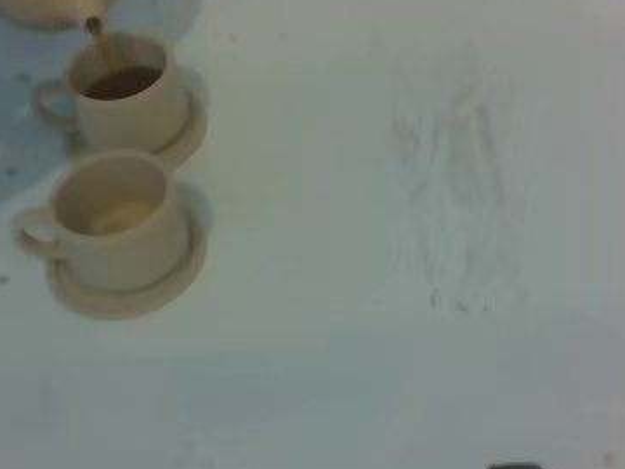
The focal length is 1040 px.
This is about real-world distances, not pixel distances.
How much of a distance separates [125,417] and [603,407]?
7.33 inches

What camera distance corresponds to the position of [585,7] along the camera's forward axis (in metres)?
0.565

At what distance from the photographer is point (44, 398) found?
435 mm

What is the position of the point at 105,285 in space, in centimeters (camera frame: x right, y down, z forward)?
(-9.1, 2.2, 45.2)

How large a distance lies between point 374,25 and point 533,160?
0.134 meters

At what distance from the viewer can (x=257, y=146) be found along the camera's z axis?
526 millimetres

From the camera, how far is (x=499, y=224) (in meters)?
0.472

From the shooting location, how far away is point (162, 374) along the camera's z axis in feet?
1.435

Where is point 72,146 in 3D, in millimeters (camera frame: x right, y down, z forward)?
(-126, -46, 542)

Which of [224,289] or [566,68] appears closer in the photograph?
[224,289]

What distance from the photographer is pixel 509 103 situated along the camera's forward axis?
524 mm

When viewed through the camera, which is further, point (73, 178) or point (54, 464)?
point (73, 178)

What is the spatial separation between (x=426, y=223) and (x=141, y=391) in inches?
5.84

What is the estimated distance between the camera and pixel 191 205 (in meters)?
0.502

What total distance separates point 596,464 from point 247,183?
210 mm

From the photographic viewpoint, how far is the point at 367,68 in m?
0.555

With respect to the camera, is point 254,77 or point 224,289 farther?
point 254,77
